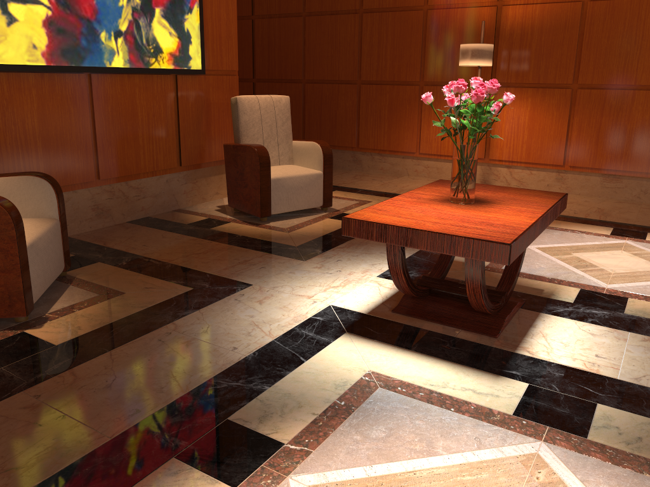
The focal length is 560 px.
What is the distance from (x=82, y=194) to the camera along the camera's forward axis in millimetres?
4047

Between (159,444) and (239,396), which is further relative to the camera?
(239,396)

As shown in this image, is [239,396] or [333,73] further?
[333,73]

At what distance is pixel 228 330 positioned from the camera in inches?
100

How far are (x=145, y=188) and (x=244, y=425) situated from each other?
10.0 ft

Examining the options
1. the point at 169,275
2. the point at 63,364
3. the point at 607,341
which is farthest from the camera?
the point at 169,275

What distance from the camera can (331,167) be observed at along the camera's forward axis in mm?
4755

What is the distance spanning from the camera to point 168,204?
475cm

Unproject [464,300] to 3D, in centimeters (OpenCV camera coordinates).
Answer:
(70, 40, 281)

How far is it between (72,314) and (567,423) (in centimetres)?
219

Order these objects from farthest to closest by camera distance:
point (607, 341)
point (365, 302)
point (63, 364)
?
1. point (365, 302)
2. point (607, 341)
3. point (63, 364)

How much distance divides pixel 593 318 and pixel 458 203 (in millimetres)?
868

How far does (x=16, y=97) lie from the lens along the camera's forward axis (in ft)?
11.5

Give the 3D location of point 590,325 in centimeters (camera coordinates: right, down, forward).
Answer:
(125, 49, 265)

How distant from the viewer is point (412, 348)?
7.88 feet

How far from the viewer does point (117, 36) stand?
3.98 m

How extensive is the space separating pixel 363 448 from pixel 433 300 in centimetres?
119

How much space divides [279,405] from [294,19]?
234 inches

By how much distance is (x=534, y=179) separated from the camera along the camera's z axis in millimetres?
5906

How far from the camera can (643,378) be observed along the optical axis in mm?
2183

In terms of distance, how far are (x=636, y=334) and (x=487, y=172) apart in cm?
376

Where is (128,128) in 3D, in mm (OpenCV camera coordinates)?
(-1486, -701, 4256)

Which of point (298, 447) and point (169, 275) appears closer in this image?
point (298, 447)
